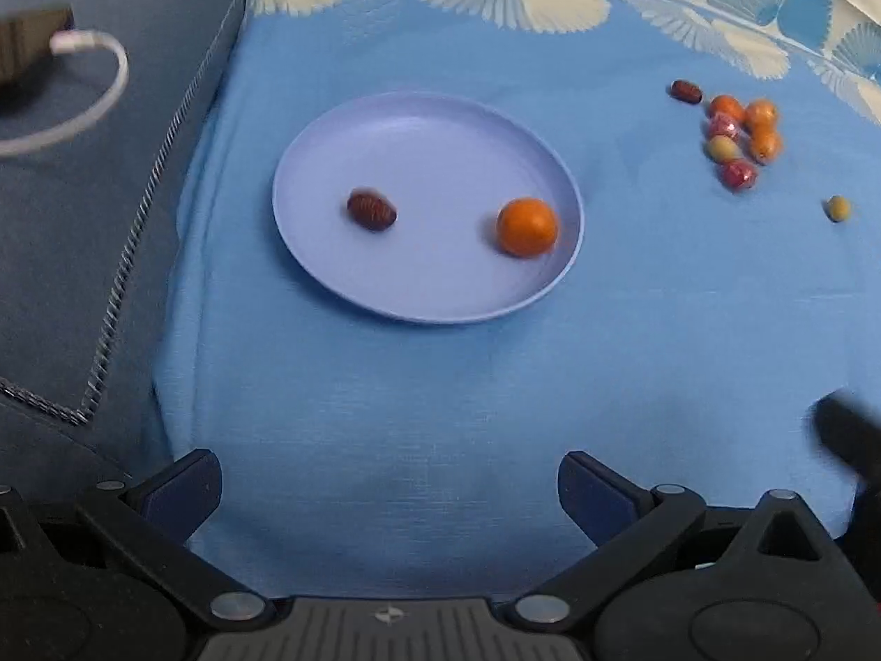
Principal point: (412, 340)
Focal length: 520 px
Q: Along the camera axes (x forward, y left, z up), how far is the dark red date from the camera in each direction? Give signed values in cm.
A: (31.2, 1.4, 7.2)
